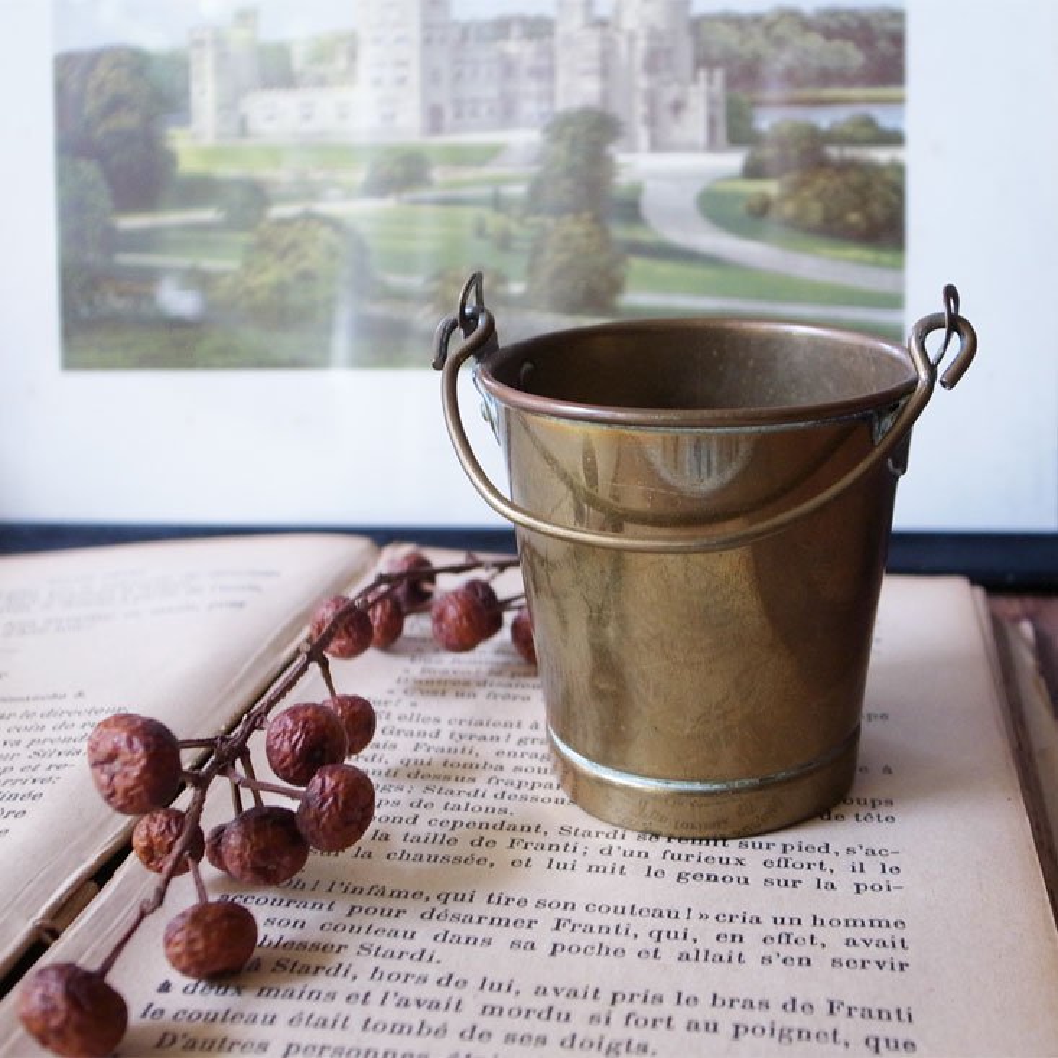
Query: real length of the brass bucket at pixel (699,549)?
1: 34.0 centimeters
2: 7.2 centimeters
3: 15.7 centimeters
4: 73.7 centimeters
Result: 2
Query: Report the depth value at the bucket handle at pixel (728,529).
1: 15.4 centimeters
2: 28.9 centimeters
3: 4.4 centimeters
4: 8.2 centimeters
Result: 2
Query: For the brass bucket at pixel (699,549), is its width over 9 centimeters?
1: Yes
2: No
Result: 2
Query: How far is it from the brass bucket at pixel (699,549) over to the dried berry branch at pixel (261,824)?
1: 7.0 centimeters
2: 3.3 centimeters
3: 14.7 centimeters
4: 1.6 centimeters
Result: 1
Query: What distance separates the brass bucket at pixel (699,549) from the camera?
1: 93.8 centimeters
2: 28.5 centimeters
3: 51.7 centimeters
4: 15.7 centimeters
Result: 2
Query: How long is the bucket handle at pixel (728,529) from one end to the other?
1: 6.9 centimeters
2: 4.5 centimeters
3: 10.5 centimeters
4: 16.1 centimeters
Result: 1
